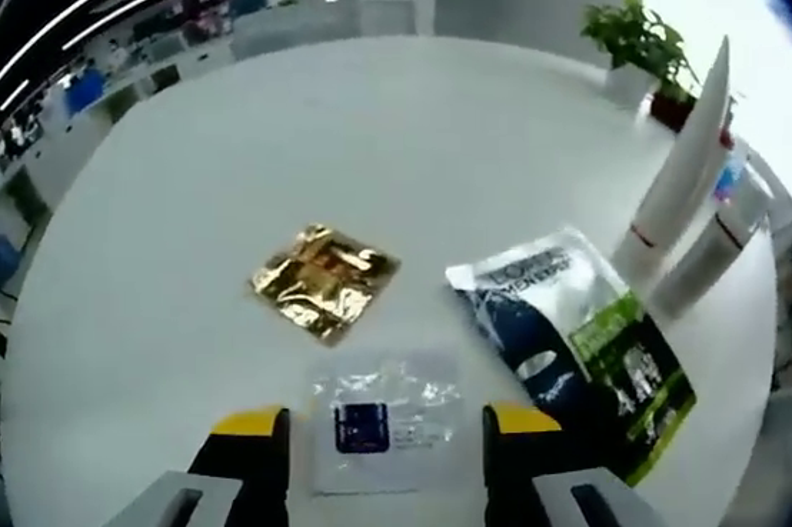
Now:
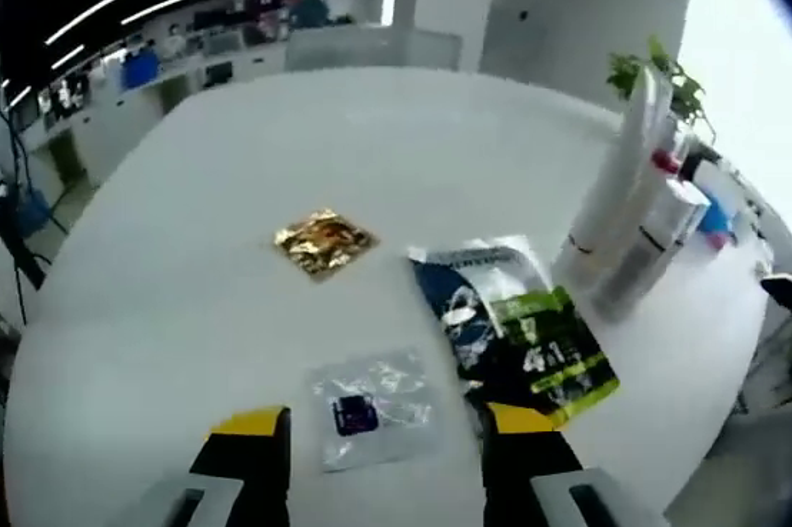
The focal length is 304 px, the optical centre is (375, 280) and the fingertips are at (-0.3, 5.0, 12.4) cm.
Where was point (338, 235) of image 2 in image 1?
[341, 264]
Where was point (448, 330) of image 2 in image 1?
[527, 385]
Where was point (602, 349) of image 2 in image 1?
[680, 363]
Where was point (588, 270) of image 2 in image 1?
[652, 266]
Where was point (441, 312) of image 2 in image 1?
[516, 363]
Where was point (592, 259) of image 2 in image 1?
[656, 252]
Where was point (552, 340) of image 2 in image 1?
[636, 368]
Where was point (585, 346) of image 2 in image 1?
[665, 364]
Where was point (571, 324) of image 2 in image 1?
[649, 341]
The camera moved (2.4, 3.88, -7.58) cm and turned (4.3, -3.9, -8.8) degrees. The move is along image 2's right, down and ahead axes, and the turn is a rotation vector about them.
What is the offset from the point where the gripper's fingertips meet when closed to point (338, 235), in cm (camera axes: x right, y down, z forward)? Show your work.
In image 1: (341, 264)
Lens distortion: small
Without the rotation = (341, 264) rotated by (-4.3, 3.9, 8.8) degrees = (363, 283)
Parallax in y = 283 - 235 = 48 px
Pixels from centre = 283 - 280 = 3 px
Depth = (focal length * move down - pixels from centre * move ahead) / parallax = (304 * 3.88 - 3 * (-7.58)) / 48 = (1179.52 - (-22.74)) / 48 = 1202.26 / 48 = 25.0 cm
Right of the camera = (x - centre x) * depth / focal length = (338 - 375) * 25.0 / 304 = -3.0 cm
Down from the camera = (y - centre y) * depth / focal length = (235 - 280) * 25.0 / 304 = -3.7 cm
From the fingertips = (right, down, depth) - fingertips = (-3.0, -3.7, 25.0) - (-0.3, 5.0, 12.4) = (-2.7, -8.7, 12.6) cm
If I closed now, would that point be between the fingertips? no
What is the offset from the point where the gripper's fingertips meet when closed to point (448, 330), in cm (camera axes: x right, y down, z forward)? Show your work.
In image 1: (527, 385)
Lens distortion: too large to triangulate
Depth ≈ 18.6 cm
Right of the camera ≈ 4.6 cm
Down from the camera ≈ 3.2 cm
From the fingertips = (right, down, depth) - fingertips = (4.6, 3.2, 18.6) - (-0.3, 5.0, 12.4) = (4.9, -1.8, 6.2) cm
If I closed now, would that point be between the fingertips? no
